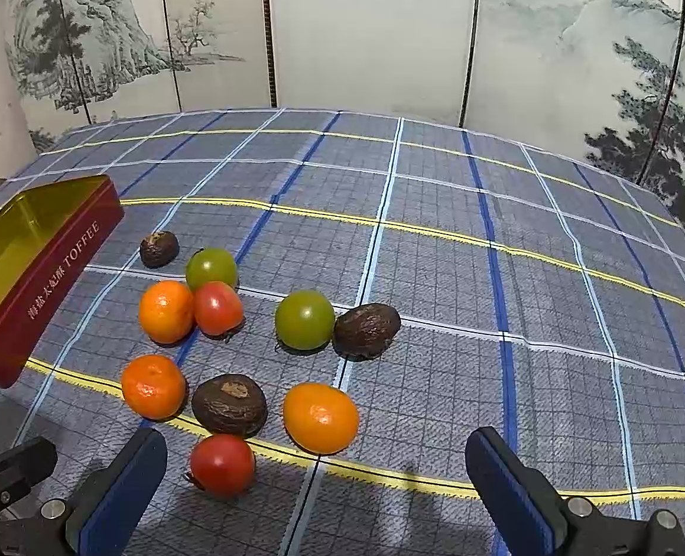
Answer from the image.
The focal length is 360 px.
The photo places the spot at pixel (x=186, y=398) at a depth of 19.4 cm.
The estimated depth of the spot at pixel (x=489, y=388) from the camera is 20.8 cm.
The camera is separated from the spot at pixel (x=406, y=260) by 29.5 cm.
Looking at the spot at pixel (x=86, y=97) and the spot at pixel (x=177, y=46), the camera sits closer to the spot at pixel (x=177, y=46).
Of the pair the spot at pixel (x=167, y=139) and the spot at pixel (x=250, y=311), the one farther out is the spot at pixel (x=167, y=139).
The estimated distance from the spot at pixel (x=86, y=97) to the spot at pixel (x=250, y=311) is 156.2 cm.
